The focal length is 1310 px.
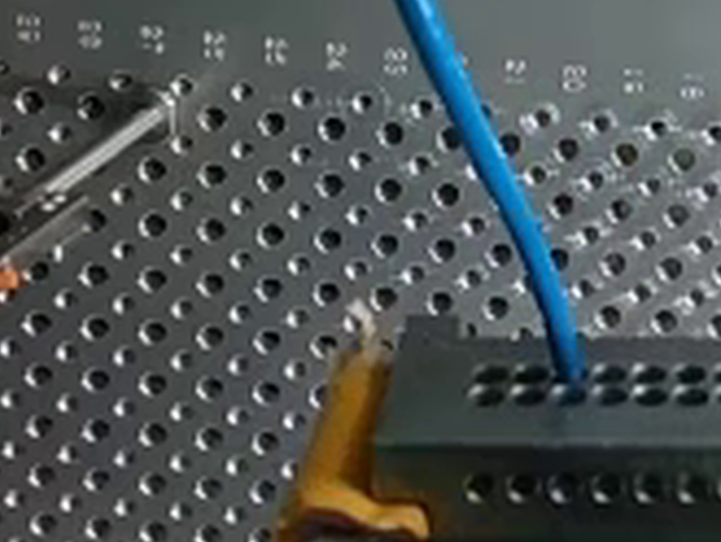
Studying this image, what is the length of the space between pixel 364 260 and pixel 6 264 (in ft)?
0.563

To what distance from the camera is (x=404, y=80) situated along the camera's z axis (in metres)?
0.443

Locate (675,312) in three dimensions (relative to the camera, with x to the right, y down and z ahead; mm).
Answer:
(111, 15, 457)

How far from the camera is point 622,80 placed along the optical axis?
0.431 metres

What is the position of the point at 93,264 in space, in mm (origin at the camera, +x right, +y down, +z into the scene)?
(-91, -3, 483)

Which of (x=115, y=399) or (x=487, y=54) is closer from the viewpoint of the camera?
(x=487, y=54)

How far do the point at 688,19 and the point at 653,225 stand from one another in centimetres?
7.3

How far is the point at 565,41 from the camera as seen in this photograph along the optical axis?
429 mm

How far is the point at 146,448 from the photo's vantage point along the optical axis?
505 mm

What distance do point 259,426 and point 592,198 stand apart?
148mm

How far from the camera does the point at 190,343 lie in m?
0.488

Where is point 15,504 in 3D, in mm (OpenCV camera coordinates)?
(-125, 86, 523)

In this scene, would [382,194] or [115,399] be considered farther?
[115,399]

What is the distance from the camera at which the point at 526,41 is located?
43.1 centimetres

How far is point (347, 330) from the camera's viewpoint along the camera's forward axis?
47.8 cm

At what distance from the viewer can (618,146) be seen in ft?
1.453

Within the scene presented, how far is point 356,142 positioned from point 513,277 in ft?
0.237

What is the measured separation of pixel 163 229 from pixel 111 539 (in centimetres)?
12.5

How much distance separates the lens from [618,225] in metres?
0.449

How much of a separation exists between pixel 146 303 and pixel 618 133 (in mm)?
177
